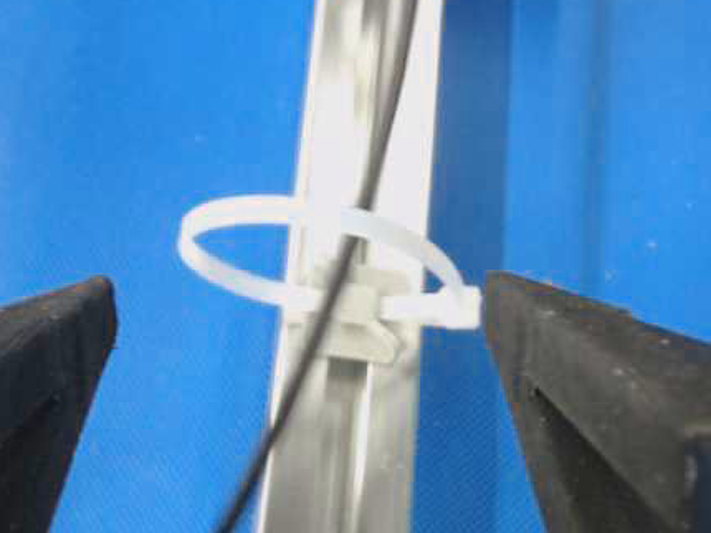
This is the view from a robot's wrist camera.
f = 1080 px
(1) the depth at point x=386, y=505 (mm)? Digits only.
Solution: 208
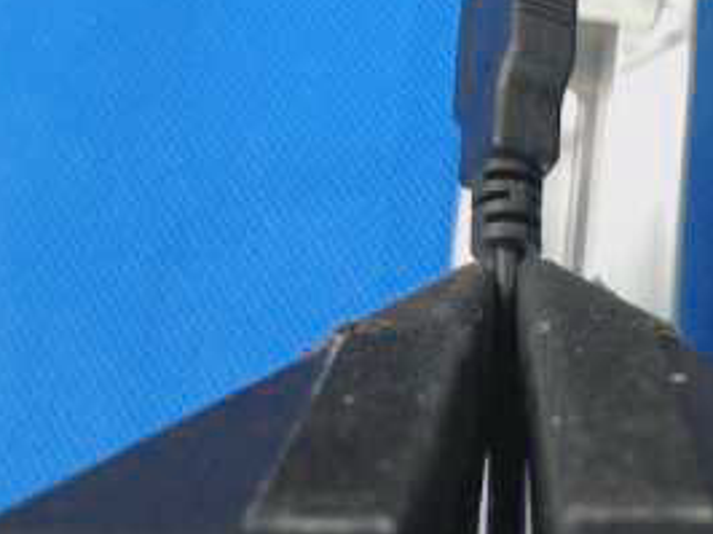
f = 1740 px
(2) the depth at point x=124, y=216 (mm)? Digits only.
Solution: 256
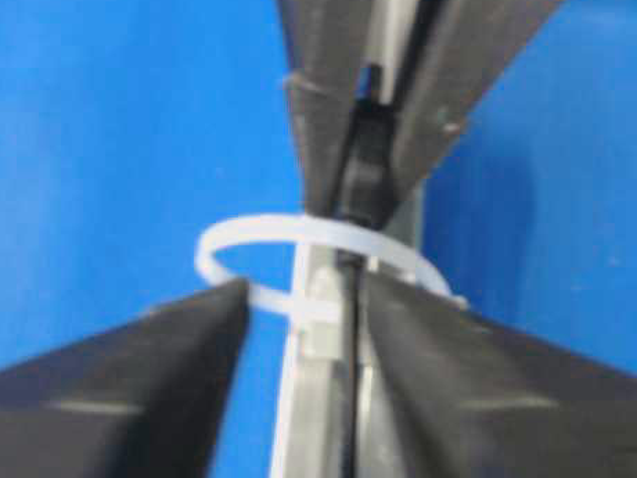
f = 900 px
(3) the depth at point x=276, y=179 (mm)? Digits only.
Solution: 257
